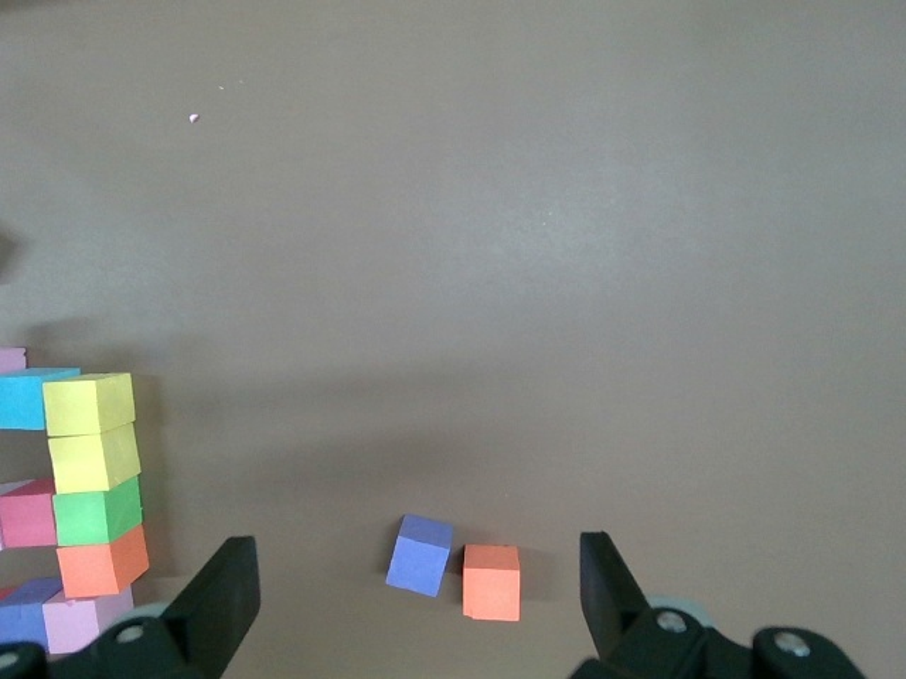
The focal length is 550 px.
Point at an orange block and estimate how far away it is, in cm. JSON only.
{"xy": [491, 565], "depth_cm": 60.7}
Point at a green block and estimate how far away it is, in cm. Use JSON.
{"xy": [95, 517], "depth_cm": 59.5}
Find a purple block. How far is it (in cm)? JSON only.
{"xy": [74, 621], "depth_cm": 60.4}
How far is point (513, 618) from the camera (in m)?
0.599
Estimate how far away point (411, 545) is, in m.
0.596
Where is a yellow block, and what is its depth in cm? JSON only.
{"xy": [87, 403], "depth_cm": 58.0}
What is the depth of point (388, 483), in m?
0.646
